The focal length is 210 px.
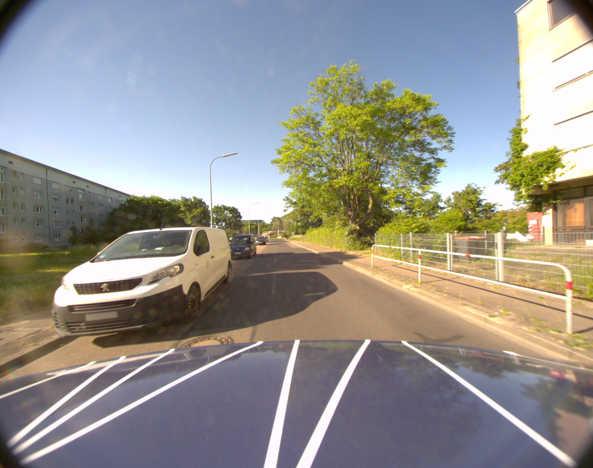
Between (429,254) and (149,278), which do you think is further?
(429,254)

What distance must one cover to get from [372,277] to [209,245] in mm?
5602

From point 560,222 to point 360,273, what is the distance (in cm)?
1111

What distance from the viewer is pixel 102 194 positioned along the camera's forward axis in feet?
182

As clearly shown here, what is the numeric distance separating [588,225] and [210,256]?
15.7 metres

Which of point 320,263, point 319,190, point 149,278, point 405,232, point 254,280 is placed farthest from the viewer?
point 319,190

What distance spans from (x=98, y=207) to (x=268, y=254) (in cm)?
6084

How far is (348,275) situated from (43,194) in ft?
197

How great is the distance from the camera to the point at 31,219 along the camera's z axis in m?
37.0

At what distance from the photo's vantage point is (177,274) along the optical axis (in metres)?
3.59

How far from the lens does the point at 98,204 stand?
53.6 meters

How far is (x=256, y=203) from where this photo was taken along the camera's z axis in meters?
45.1

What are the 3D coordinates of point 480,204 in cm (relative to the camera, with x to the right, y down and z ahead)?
(3093, -544, 3522)

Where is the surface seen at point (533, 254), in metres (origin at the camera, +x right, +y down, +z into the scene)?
(10.51, 0.83, 9.27)

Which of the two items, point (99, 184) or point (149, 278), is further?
point (99, 184)

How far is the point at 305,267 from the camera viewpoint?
33.9 ft

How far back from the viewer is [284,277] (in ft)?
26.5

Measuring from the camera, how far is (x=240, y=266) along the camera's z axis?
11.5m

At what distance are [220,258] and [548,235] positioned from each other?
15.4 m

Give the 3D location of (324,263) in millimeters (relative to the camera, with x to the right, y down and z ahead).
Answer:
(1534, 1580, 11949)

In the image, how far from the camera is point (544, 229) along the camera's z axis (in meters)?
10.5

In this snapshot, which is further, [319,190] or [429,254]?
[319,190]

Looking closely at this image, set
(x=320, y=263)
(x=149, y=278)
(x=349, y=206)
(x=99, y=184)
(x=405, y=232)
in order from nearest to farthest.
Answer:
(x=149, y=278), (x=405, y=232), (x=320, y=263), (x=349, y=206), (x=99, y=184)
